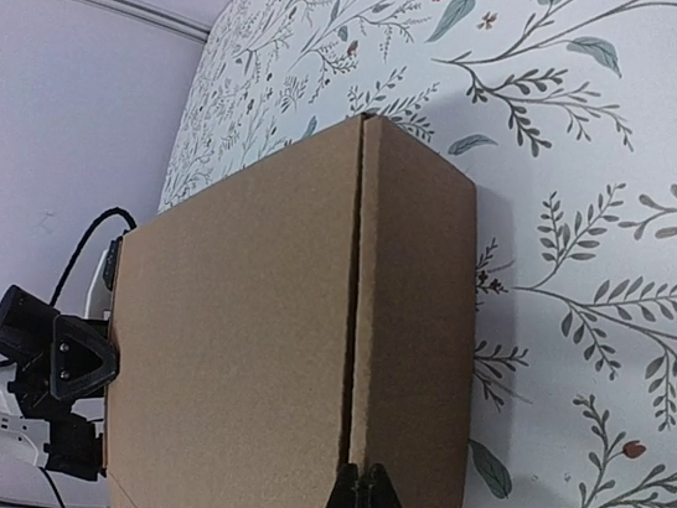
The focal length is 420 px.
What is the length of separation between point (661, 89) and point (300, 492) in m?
0.17

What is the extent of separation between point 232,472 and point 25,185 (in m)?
0.74

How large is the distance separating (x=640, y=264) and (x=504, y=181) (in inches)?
2.41

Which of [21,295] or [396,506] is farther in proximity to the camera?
[21,295]

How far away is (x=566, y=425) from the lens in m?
0.11

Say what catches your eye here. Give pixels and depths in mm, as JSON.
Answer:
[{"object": "box", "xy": [232, 378], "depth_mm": 141}]

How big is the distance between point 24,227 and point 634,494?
0.84 m

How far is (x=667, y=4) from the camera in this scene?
9.6 centimetres

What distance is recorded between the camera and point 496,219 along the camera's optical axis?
147 millimetres

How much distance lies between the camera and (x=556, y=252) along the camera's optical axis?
0.12 m

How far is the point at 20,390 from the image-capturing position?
0.35 m

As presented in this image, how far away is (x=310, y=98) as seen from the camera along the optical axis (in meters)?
0.29

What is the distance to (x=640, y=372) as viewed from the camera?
0.308 ft

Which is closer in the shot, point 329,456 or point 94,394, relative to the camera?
point 329,456

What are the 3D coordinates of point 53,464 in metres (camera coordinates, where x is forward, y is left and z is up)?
(0.434, 0.389, -0.279)

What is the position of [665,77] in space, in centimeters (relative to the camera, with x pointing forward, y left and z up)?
(9.8, -10.3, 5.7)

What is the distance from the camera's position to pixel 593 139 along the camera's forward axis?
4.67 inches

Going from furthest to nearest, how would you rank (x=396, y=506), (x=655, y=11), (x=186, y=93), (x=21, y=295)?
(x=186, y=93)
(x=21, y=295)
(x=655, y=11)
(x=396, y=506)
